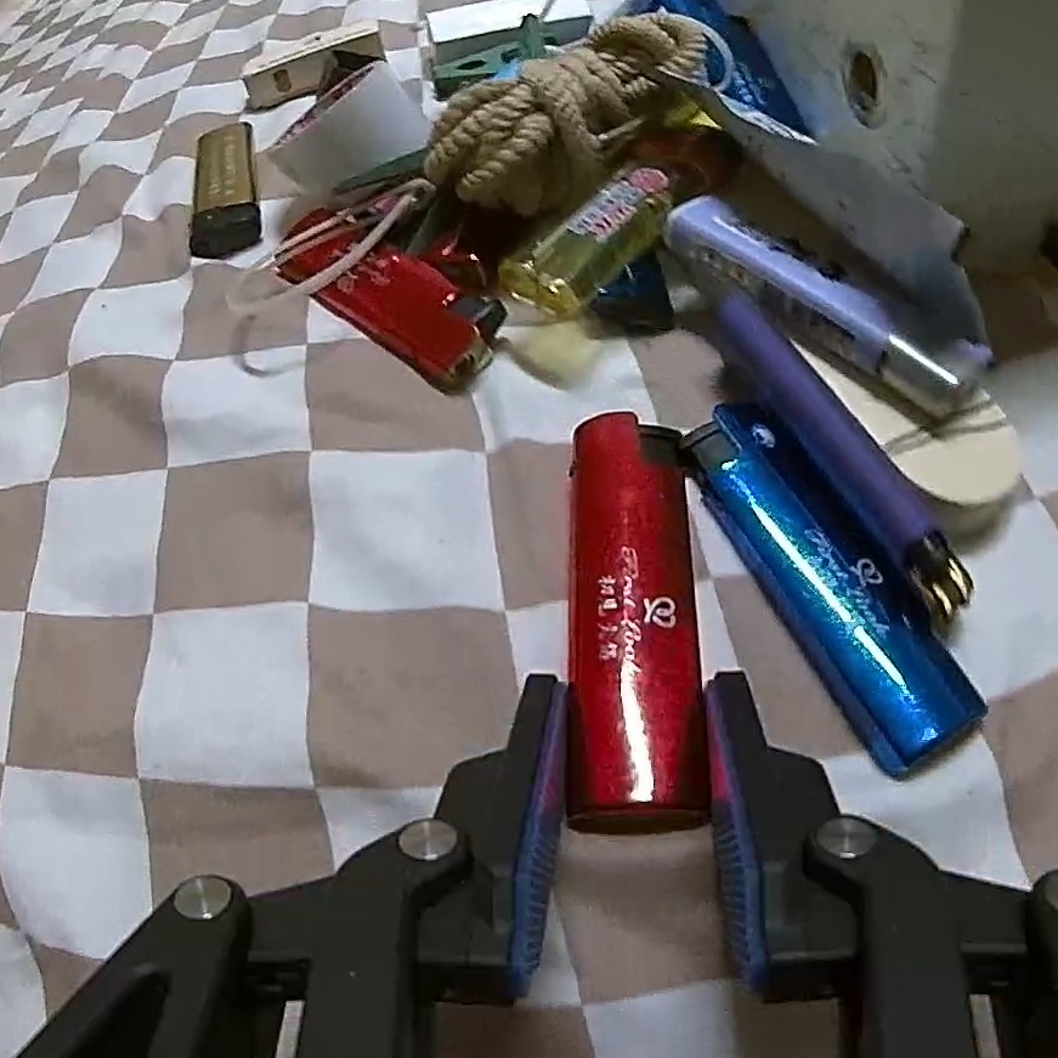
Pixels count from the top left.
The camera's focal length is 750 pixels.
the cream box container range from camera - 11.8 centimetres
the glossy red lighter at pixel x=634, y=618 width across - 2.2 centimetres
farther item, the glossy red lighter at pixel x=634, y=618 vs the yellow bottle - The yellow bottle
camera-to-blue lighter at pixel x=832, y=582 distance - 13.2 centimetres
